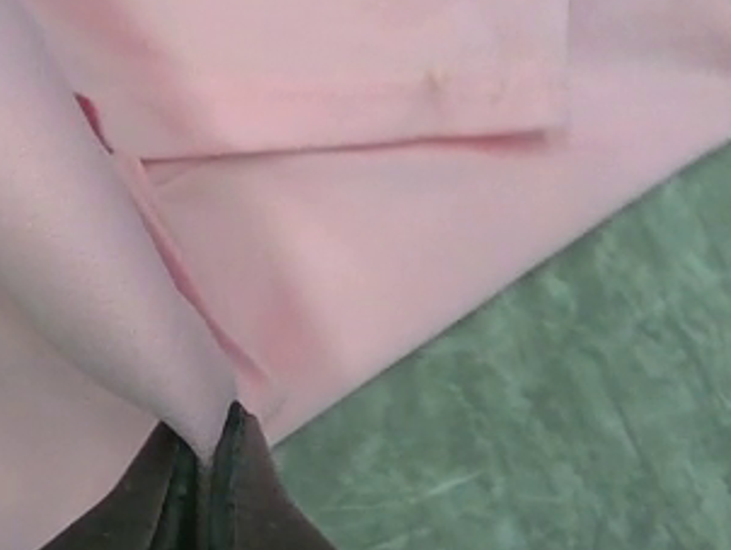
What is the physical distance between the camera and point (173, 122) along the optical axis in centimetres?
22.1

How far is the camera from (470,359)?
0.844ft

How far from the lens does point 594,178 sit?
257 mm

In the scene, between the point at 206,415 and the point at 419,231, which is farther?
the point at 419,231

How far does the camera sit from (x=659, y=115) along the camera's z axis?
0.262 metres

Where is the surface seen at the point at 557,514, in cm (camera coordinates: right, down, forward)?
(5.3, 6.6, 26.9)

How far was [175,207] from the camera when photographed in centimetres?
22.4

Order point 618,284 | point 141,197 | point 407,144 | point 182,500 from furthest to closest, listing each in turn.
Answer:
point 618,284 > point 407,144 > point 141,197 > point 182,500

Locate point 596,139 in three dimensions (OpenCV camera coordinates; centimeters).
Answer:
(5.9, -3.5, 25.6)

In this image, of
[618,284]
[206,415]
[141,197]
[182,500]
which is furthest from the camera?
[618,284]

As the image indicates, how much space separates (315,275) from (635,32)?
0.341 ft

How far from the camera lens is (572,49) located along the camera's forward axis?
0.249 meters

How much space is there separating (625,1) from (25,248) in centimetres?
17.0

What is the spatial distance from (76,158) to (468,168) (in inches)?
4.49

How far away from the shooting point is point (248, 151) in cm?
22.6

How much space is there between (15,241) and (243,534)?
0.083 meters

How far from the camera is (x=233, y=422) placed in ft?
0.439

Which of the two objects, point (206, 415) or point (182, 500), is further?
point (206, 415)

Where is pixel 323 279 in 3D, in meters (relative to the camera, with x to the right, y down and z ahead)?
(-0.011, 0.001, 0.234)

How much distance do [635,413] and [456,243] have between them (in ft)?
0.249

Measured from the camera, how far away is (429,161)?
0.790ft

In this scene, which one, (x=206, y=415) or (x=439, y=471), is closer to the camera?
(x=206, y=415)

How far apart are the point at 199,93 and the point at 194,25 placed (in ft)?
0.052
